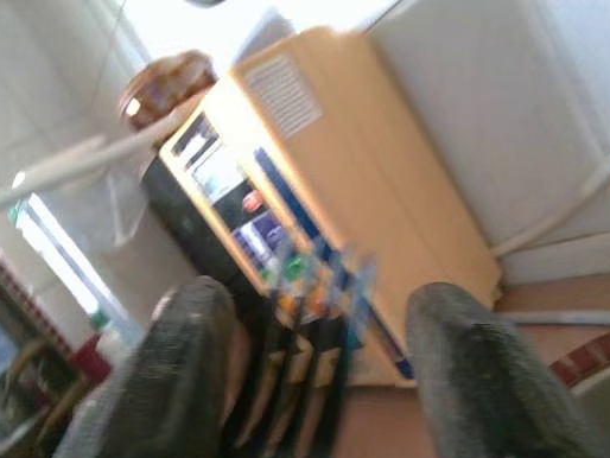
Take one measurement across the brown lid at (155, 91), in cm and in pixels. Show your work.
Actual size ≈ 11.1 cm
Edge pixels: (121, 115), (208, 55)
Apparent size = √((208 − 121)² + (115 − 55)²) = 106 px
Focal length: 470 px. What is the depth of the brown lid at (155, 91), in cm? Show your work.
Depth = focal length × actual size ÷ apparent size = 470 × 11.1 ÷ 106 = 49.2 cm
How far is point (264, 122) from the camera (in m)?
0.322
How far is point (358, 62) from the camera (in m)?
0.375
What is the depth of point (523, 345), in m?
0.072
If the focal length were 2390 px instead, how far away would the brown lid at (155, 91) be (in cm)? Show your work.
Depth = focal length × actual size ÷ apparent size = 2390 × 11.1 ÷ 106 = 250.3 cm
